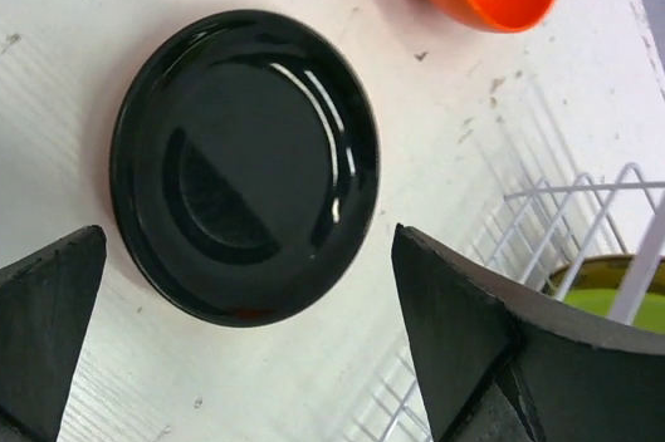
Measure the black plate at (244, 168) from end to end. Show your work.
True size ≈ 14.9 cm
Opposite edges: (244, 10), (244, 327)
Size in the image = 327 - 10 = 317 px
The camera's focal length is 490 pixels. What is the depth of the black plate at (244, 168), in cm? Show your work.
Distance from the camera = focal length * true size / size in the image = 490 * 14.9 / 317 = 23.0 cm
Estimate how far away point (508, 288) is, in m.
0.095
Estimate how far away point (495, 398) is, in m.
0.086
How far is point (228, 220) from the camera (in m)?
0.241
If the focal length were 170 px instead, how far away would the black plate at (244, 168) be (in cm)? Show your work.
Distance from the camera = focal length * true size / size in the image = 170 * 14.9 / 317 = 8.0 cm
